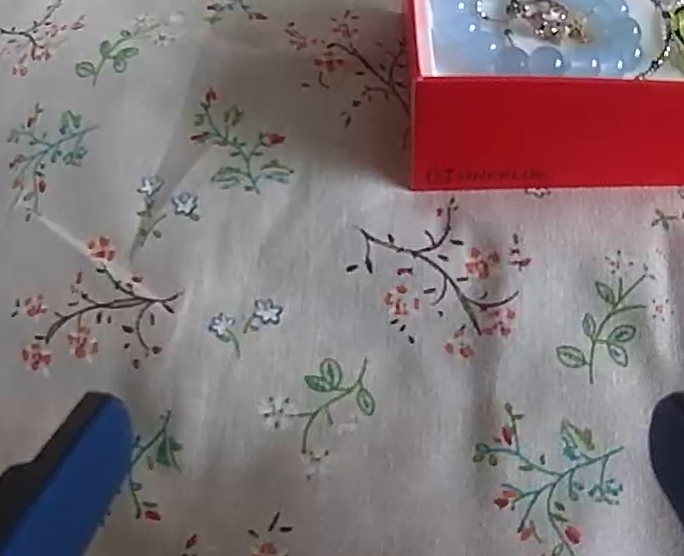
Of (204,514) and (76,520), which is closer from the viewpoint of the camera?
(76,520)

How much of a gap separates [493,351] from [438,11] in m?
0.112

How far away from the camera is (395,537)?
160mm

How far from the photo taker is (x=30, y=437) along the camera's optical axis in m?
0.176

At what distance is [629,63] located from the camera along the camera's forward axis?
0.177 metres

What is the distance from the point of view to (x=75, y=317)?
19.1 centimetres

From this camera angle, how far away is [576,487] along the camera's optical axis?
0.543 feet

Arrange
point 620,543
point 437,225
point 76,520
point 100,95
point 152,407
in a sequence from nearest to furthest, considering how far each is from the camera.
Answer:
point 76,520, point 620,543, point 152,407, point 437,225, point 100,95

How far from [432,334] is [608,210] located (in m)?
0.076

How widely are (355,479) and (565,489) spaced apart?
61 millimetres

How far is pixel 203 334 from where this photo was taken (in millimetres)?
188

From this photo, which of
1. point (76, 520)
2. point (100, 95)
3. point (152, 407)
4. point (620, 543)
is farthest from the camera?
point (100, 95)

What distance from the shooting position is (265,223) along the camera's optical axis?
20.3cm

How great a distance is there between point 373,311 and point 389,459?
0.046 metres

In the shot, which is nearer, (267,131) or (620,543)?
(620,543)

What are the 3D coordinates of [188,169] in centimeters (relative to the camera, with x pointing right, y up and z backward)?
(-5.6, 3.8, -21.4)

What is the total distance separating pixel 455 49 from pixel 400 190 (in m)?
0.051

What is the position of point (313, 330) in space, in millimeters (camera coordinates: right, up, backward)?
(-9, -16, -189)

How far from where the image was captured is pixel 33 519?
7.5 cm

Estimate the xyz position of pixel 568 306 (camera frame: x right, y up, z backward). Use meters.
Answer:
(0.072, -0.010, -0.187)

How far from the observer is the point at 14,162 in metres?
0.224

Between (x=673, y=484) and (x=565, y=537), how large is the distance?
0.072 metres

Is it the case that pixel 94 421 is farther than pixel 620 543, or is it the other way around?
pixel 620 543
